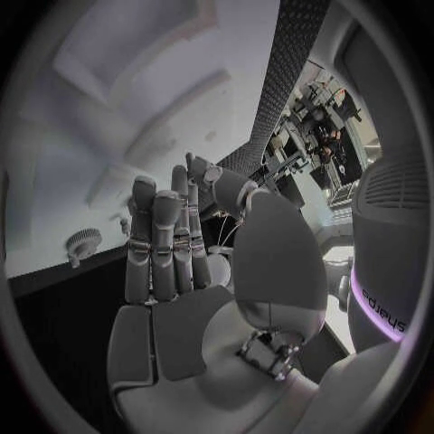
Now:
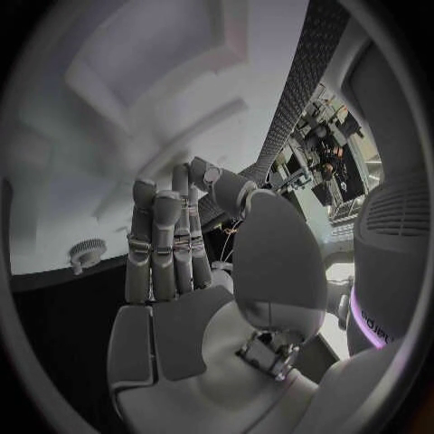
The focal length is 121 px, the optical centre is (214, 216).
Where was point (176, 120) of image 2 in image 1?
[159, 96]
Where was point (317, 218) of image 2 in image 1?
[316, 202]
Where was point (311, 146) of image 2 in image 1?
[308, 129]
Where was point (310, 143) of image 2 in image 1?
[307, 126]
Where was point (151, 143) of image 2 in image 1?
[136, 121]
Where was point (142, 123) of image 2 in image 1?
[125, 101]
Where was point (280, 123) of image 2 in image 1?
[271, 98]
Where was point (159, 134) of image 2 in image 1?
[143, 111]
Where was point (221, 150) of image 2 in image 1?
[209, 126]
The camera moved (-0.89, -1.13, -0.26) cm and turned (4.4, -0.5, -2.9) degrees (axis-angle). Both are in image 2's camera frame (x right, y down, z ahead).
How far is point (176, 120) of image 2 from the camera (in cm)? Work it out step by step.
Match in image 1: (159, 96)
Lens distortion: too large to triangulate
Depth ≈ 7.4 cm
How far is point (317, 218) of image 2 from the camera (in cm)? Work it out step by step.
Match in image 1: (316, 202)
Lens distortion: too large to triangulate
Depth ≈ 230.5 cm
